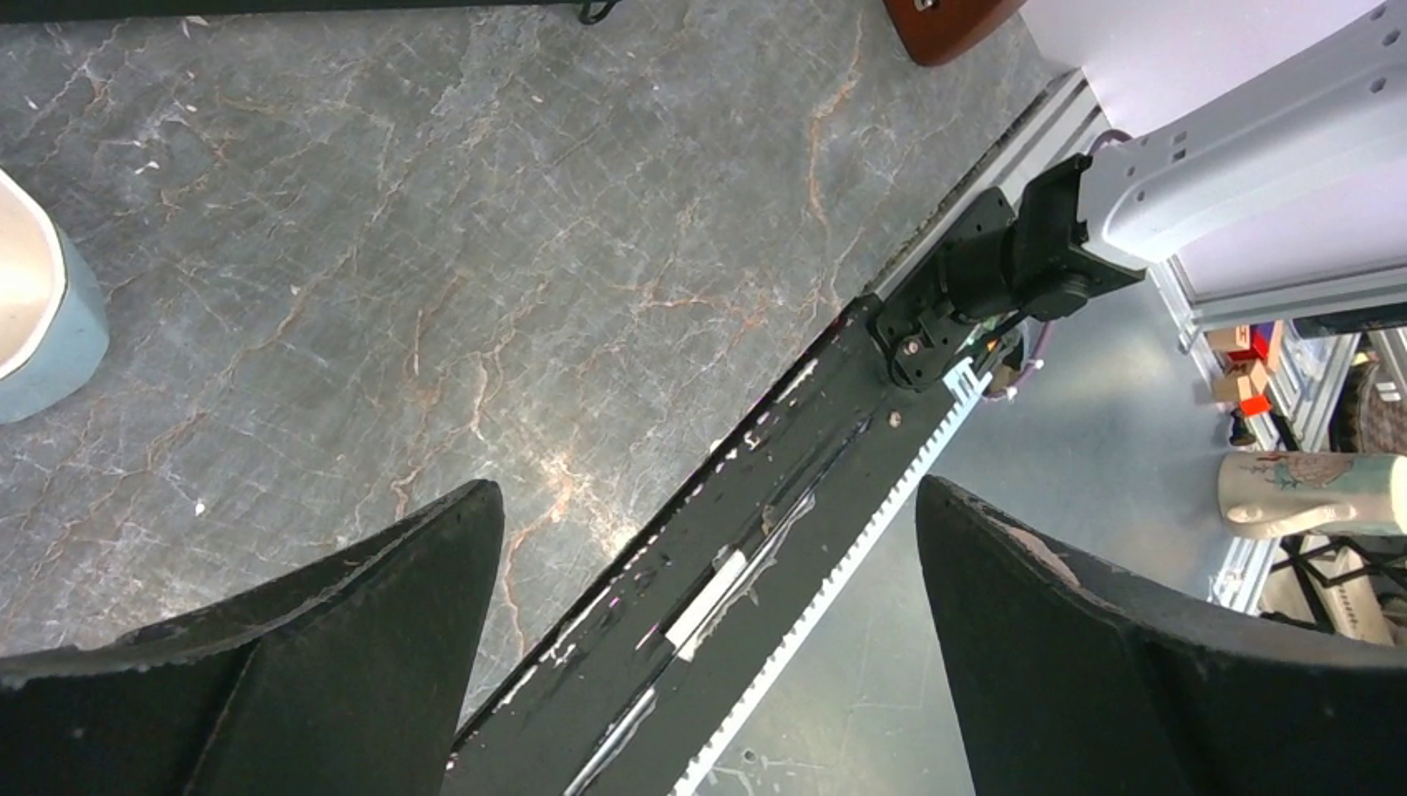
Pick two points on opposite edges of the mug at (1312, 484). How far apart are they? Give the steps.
Real size ≈ 7.5 cm
Edge pixels: (1312, 453), (1312, 529)
Size in the image = 529 − 453 = 76 px
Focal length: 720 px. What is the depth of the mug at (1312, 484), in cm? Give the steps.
Distance from the camera = focal length × real size / size in the image = 720 × 7.5 / 76 = 71.1 cm
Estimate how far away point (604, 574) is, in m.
0.411
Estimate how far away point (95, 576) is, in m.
0.291
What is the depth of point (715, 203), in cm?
46.4
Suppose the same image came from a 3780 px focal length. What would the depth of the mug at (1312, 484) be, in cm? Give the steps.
Distance from the camera = focal length × real size / size in the image = 3780 × 7.5 / 76 = 373.0 cm
